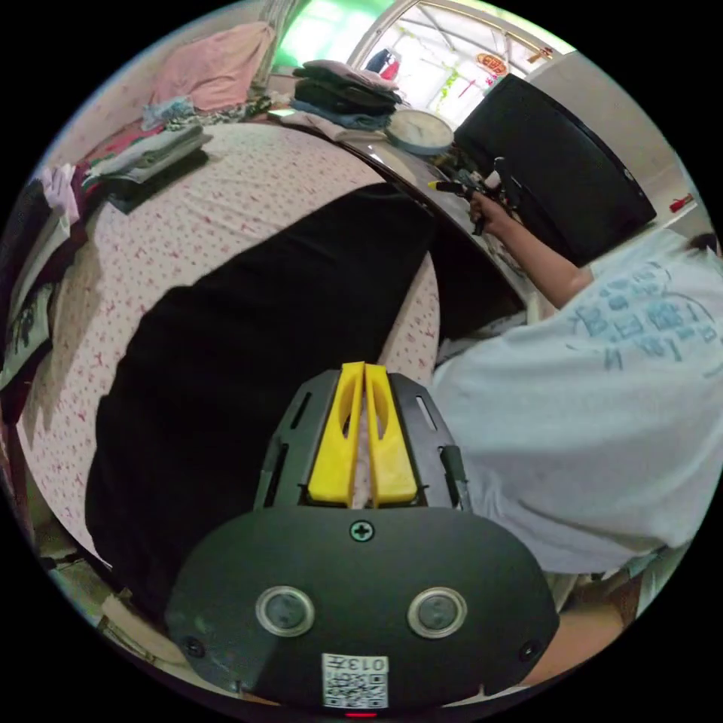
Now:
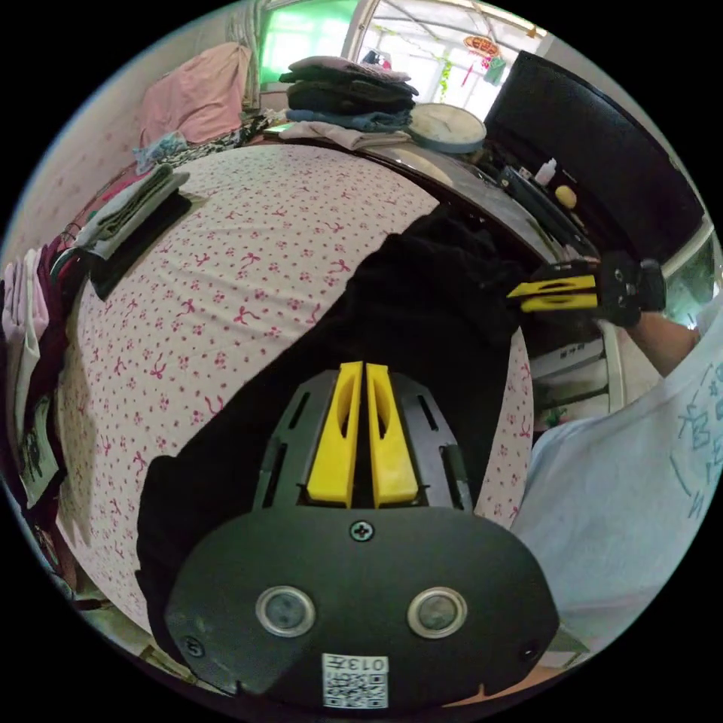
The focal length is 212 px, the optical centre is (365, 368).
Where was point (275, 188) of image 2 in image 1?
[273, 160]
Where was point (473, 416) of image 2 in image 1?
[381, 296]
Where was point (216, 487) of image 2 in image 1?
[208, 305]
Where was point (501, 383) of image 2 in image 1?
[406, 286]
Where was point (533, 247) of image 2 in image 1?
[464, 228]
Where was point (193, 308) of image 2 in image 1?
[208, 221]
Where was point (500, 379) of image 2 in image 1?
[405, 283]
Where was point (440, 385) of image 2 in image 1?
[360, 273]
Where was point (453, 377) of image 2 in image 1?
[369, 272]
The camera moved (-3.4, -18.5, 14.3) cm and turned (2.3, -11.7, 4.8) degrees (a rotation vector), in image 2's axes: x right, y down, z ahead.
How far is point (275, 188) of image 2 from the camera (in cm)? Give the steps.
Match in image 1: (273, 160)
Lens distortion: too large to triangulate
Estimated depth ≈ 35.2 cm
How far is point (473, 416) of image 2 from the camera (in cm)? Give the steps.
Match in image 1: (381, 296)
Lens distortion: too large to triangulate
Estimated depth ≈ 23.8 cm
